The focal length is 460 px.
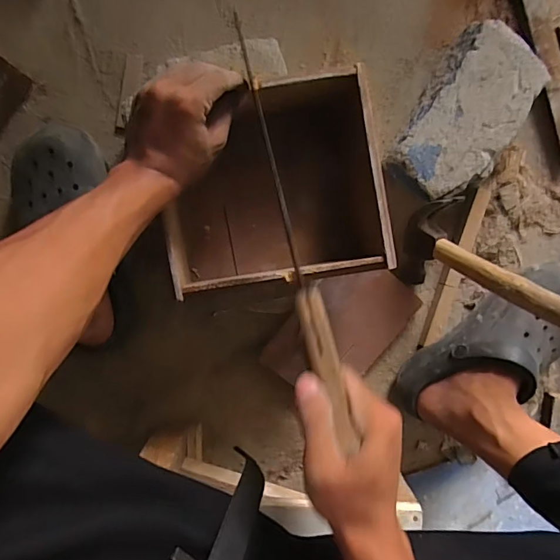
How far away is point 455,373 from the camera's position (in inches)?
22.19

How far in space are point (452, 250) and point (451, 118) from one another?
156 mm

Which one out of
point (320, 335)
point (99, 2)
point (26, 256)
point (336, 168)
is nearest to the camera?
point (26, 256)

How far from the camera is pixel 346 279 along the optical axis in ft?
1.963

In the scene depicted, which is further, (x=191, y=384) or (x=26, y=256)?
(x=191, y=384)

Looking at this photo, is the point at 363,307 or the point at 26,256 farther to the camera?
the point at 363,307

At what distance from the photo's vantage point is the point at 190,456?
608 millimetres

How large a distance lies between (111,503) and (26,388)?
0.122 metres

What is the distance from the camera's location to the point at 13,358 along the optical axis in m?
0.228

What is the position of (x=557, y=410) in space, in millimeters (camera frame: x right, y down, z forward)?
(381, 178, 628)

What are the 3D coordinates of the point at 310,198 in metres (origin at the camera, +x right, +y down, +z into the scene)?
(0.035, -0.094, 0.524)

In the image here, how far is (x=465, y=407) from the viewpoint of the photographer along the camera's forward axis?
52.2 cm

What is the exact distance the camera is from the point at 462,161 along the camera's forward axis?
0.547 meters

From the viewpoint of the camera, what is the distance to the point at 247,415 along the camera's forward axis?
63.2 cm

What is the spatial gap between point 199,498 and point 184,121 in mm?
296

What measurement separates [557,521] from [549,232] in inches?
14.67

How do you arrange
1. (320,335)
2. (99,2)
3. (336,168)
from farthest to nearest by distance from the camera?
1. (99,2)
2. (336,168)
3. (320,335)

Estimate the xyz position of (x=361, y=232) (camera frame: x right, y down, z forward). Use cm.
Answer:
(9.3, -5.4, 52.3)

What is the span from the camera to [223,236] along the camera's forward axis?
1.737 feet

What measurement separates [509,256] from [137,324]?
1.692 ft

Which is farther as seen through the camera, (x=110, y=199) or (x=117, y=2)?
(x=117, y=2)

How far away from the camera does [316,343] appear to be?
0.322 meters

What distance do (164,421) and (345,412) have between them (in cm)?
39.3
